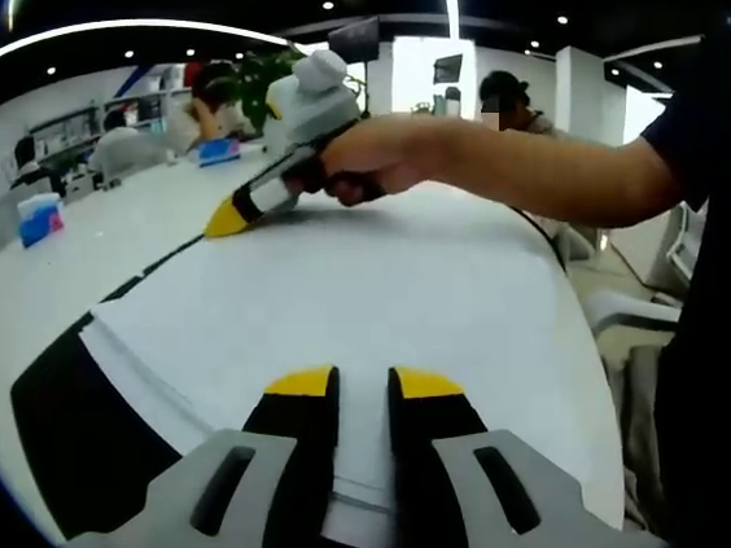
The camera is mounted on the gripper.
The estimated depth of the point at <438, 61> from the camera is 223 cm.
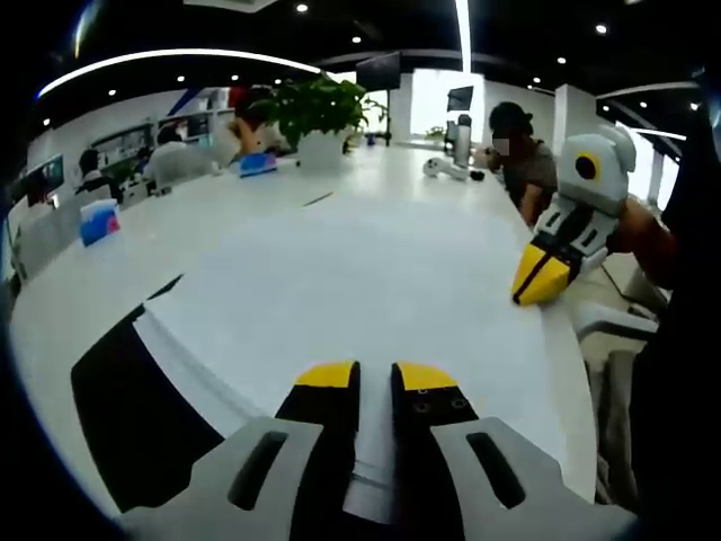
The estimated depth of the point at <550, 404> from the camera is 9 cm.
